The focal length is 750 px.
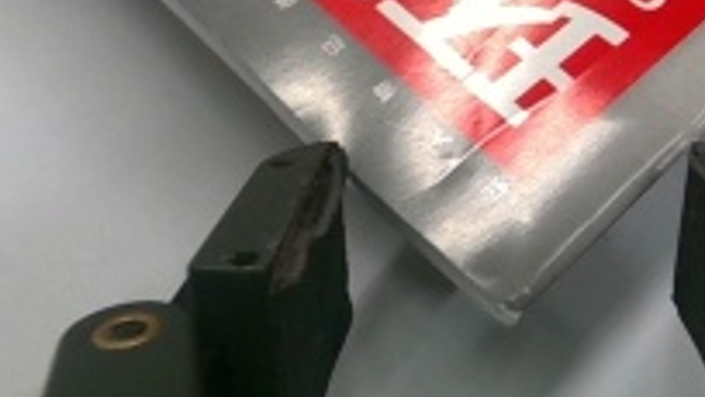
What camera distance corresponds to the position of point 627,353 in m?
0.114

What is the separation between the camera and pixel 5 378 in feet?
0.390

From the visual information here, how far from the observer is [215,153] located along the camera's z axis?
139mm

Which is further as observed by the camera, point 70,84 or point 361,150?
point 70,84

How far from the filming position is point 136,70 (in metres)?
0.150

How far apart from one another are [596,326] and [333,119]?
0.054 meters

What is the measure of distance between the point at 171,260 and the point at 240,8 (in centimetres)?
4.3

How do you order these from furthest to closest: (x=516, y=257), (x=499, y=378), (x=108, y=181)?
(x=108, y=181), (x=499, y=378), (x=516, y=257)

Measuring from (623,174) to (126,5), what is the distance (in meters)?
0.108

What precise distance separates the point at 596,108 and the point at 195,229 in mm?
69

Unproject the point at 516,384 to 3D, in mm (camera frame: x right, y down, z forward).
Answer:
(25, 29, 113)

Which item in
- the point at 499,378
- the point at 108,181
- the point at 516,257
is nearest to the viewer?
the point at 516,257

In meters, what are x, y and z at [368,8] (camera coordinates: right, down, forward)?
(0.003, -0.027, 0.108)

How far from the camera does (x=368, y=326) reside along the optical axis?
12.0 cm

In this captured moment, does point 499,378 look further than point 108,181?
No

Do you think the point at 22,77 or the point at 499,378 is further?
the point at 22,77

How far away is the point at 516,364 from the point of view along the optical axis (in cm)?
11.4

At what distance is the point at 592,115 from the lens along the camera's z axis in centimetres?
9.9

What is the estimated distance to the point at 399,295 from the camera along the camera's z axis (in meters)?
0.122

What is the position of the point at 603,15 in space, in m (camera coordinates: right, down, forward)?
(0.037, -0.027, 0.106)

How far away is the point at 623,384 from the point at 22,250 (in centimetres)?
9.9

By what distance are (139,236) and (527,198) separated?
6.8cm

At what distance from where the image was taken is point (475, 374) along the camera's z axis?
0.114 meters
